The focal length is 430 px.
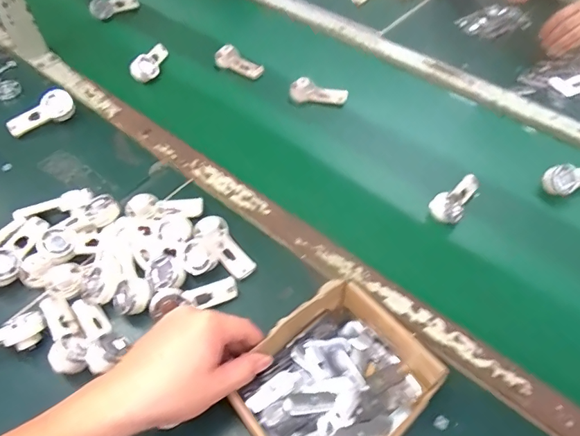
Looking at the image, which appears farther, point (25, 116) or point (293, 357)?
point (25, 116)

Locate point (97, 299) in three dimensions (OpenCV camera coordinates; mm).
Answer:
(-208, 88, 457)

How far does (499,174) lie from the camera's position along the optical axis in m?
0.64

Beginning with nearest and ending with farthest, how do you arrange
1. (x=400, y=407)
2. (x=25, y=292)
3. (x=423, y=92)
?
(x=400, y=407), (x=25, y=292), (x=423, y=92)

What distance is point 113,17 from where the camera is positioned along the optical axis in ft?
2.76

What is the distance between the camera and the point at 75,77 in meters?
0.70

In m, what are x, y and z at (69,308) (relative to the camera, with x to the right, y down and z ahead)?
(-0.240, 0.099, 0.462)

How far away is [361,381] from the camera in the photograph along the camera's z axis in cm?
43.3

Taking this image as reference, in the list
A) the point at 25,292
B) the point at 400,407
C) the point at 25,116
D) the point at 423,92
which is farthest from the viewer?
the point at 423,92

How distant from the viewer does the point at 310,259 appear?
0.53 m

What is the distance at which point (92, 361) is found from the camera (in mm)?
424

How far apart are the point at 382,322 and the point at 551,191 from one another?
1.108ft

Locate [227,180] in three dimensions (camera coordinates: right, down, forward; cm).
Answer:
(-8.7, -5.2, 59.4)

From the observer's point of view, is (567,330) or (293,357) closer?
(293,357)

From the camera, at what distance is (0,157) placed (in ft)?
1.96

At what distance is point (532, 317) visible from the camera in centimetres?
54.7

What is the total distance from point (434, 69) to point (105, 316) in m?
0.66

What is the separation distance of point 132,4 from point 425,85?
1.930 ft

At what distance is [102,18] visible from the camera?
0.83 m

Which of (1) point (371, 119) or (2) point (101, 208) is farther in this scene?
(1) point (371, 119)

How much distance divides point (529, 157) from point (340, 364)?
44.5cm

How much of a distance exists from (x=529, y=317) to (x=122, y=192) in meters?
0.56

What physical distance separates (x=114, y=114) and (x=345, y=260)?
424mm
